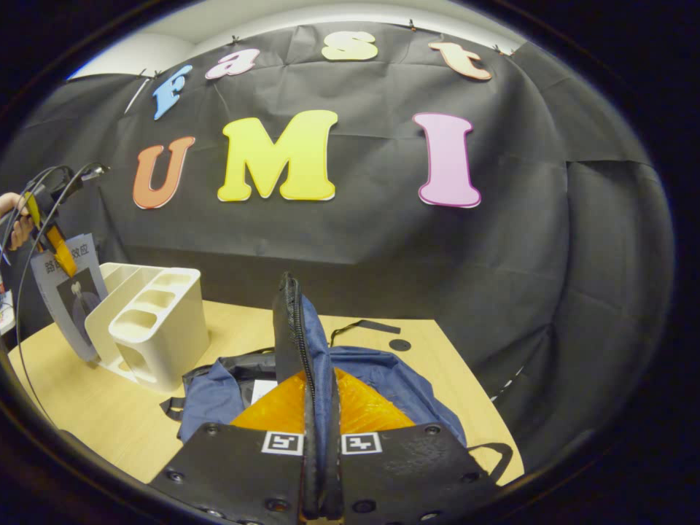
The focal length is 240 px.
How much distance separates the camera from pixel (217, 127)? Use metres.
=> Depth: 0.565 m.
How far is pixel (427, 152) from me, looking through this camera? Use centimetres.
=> That's 53.2 cm.
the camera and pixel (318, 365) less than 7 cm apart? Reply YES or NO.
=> NO
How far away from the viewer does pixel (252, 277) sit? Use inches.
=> Looks like 25.3 in.
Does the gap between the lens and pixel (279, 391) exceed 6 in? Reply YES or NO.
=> NO
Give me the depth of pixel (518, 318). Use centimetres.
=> Close to 58.1 cm.
